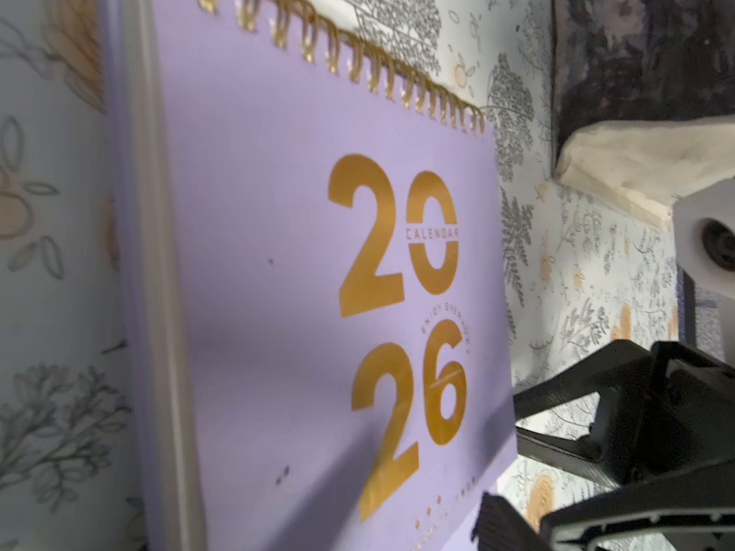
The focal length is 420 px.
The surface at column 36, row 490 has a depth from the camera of 0.073 m.
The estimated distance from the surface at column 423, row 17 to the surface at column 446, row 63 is 0.020 m.
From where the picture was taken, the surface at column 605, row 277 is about 0.353 m away.
